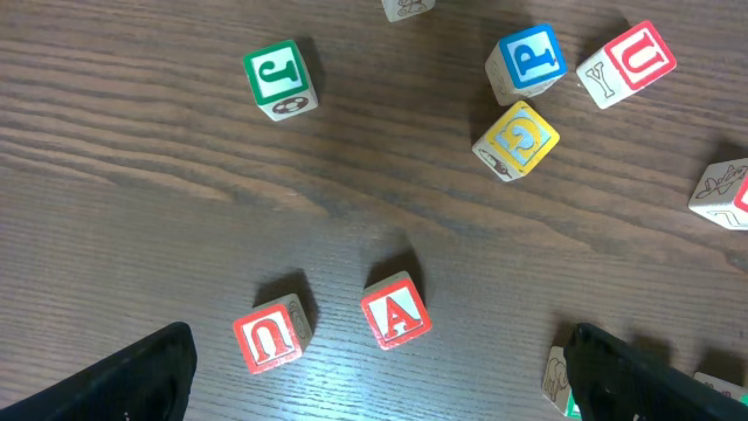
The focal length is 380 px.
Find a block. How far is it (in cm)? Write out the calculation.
Location: (284, 92)
Opposite edges: (267, 47), (292, 116)
Apparent span = sqrt((292 - 267)^2 + (116 - 47)^2) = 73 px
Actual span: about 3.9 cm
Distance from the camera = focal length * actual span / apparent span = 380 * 3.9 / 73 = 20.3 cm
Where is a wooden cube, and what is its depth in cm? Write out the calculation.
Location: (274, 331)
Opposite edges: (240, 347), (306, 321)
Apparent span = sqrt((306 - 240)^2 + (347 - 321)^2) = 71 px
Actual span: about 3.7 cm
Distance from the camera = focal length * actual span / apparent span = 380 * 3.7 / 71 = 19.8 cm
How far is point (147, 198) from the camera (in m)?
0.233
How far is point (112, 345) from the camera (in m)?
0.230
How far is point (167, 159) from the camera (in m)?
0.234
